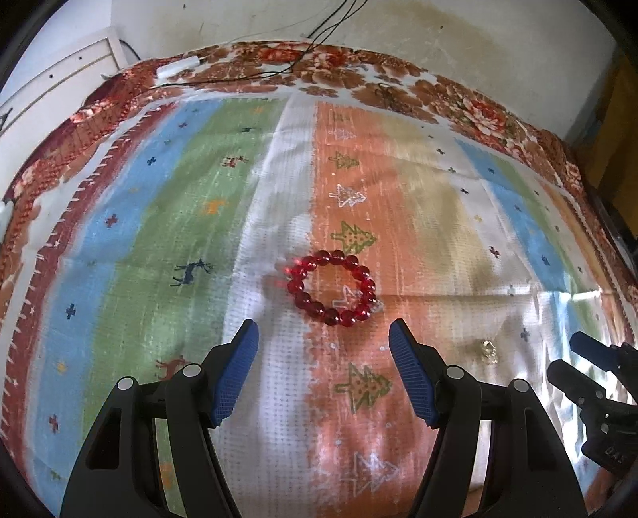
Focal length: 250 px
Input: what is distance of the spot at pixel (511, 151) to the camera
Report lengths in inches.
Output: about 21.6 in
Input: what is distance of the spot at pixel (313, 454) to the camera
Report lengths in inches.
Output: about 5.0 in
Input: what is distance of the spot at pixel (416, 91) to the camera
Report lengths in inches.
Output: about 21.9 in
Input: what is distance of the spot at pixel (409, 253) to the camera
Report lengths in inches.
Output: about 9.3 in
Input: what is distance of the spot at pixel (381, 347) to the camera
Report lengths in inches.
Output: about 7.1 in
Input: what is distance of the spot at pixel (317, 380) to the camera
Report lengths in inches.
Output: about 6.2 in
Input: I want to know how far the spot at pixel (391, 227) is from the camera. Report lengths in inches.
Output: about 10.0 in
